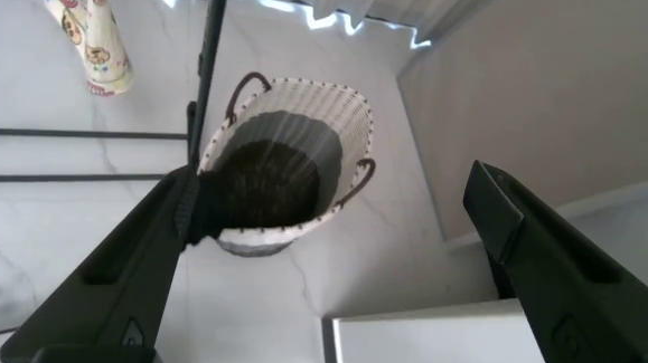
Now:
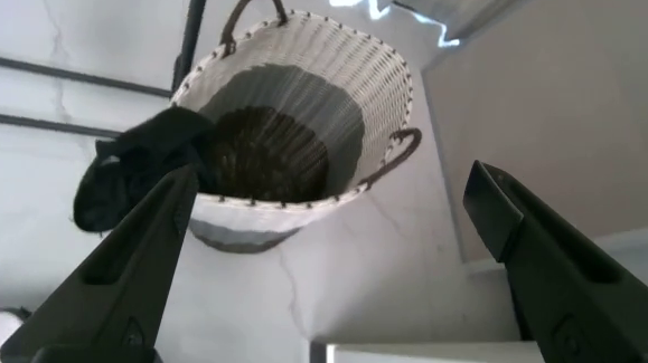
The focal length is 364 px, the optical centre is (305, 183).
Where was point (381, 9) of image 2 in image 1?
[355, 25]
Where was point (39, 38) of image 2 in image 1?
[81, 108]
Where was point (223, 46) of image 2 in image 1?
[227, 120]
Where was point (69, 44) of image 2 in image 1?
[105, 109]
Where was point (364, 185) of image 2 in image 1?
[338, 207]
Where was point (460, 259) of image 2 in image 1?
[442, 238]
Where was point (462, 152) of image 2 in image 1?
[440, 147]
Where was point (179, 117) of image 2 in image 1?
[206, 181]
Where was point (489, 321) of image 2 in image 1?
[471, 286]
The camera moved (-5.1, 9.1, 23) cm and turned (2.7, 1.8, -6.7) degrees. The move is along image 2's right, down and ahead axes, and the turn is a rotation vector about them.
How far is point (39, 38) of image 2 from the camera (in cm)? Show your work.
Same point in image 1: (81, 108)
Lens distortion: small
With the camera's turn undone = (81, 108) rotated by (-2.7, -1.8, 6.7) degrees = (77, 98)
Shift in y = 98 - 38 = 60 px
Pixels from centre = 98 - 183 = -85 px
Depth = (focal length · move down - pixels from centre · move ahead) / shift = (364 · 9.1 - (-85) · 23) / 60 = (3312.4 - (-1955)) / 60 = 5267.4 / 60 = 87.8 cm
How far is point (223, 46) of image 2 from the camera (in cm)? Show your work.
Same point in image 1: (227, 120)
Lens distortion: small
With the camera's turn undone = (227, 120) rotated by (-2.7, -1.8, 6.7) degrees = (223, 128)
Shift in y = 128 - 46 = 82 px
Pixels from centre = 128 - 183 = -55 px
Depth = (focal length · move down - pixels from centre · move ahead) / shift = (364 · 9.1 - (-55) · 23) / 82 = (3312.4 - (-1265)) / 82 = 4577.4 / 82 = 55.8 cm
